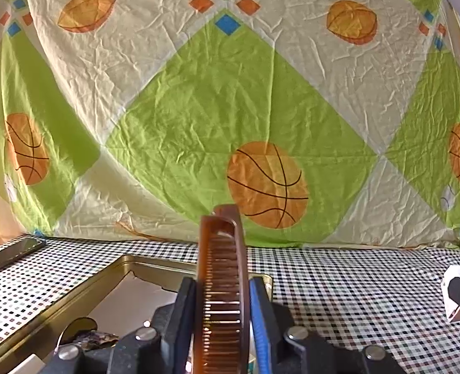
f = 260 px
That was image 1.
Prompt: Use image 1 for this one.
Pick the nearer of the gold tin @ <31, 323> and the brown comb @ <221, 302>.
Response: the brown comb

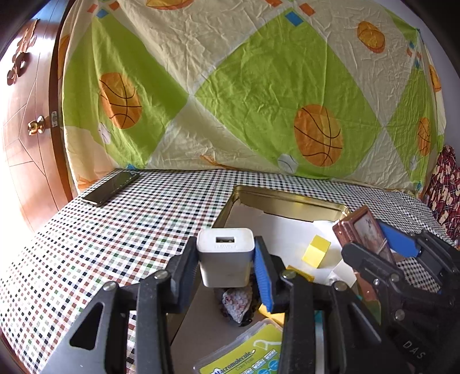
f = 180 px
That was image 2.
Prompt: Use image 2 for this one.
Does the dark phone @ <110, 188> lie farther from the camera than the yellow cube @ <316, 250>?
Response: yep

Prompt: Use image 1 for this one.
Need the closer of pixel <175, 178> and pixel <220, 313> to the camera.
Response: pixel <220, 313>

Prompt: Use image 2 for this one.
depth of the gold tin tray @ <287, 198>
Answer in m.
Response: about 0.272 m

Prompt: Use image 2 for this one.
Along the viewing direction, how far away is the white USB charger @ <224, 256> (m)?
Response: about 0.107 m

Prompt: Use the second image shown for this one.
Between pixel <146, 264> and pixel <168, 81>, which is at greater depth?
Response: pixel <168, 81>

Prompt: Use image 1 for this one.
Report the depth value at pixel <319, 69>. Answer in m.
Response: about 0.440 m

